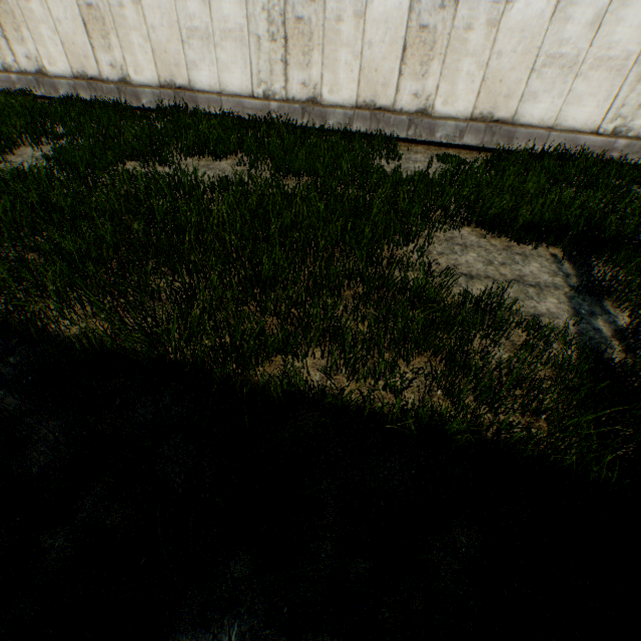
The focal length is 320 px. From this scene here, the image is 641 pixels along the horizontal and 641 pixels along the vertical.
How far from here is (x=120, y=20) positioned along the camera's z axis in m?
10.8

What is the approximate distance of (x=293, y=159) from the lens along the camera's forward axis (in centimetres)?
780

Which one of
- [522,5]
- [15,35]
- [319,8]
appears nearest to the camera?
[522,5]

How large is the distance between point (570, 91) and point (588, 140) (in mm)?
1584

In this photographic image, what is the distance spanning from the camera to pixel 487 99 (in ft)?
32.1

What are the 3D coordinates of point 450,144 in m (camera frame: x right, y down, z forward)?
(4.57, -6.19, 11.28)

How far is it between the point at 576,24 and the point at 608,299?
8.63 m

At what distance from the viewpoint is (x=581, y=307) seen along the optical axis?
14.9 feet

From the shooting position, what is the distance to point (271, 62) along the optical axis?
1052 centimetres

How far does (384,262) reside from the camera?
17.0ft

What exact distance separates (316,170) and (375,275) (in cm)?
434

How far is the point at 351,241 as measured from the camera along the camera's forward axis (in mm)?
5137

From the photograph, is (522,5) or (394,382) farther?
(522,5)

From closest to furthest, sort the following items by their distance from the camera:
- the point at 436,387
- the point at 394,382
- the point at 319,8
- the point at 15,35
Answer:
the point at 394,382 < the point at 436,387 < the point at 319,8 < the point at 15,35

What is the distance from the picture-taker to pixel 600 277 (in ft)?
15.7

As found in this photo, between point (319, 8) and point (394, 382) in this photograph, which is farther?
point (319, 8)

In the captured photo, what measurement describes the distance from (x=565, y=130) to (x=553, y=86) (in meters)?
1.34

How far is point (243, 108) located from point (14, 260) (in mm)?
10018

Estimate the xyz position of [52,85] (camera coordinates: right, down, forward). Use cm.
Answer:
(-1065, -933, 1273)

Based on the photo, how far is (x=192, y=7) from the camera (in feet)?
33.1

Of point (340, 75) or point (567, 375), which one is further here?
point (340, 75)

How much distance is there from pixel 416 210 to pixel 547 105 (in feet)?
23.9

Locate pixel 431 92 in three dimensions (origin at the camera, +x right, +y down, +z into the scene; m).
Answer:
(3.46, -7.11, 10.01)
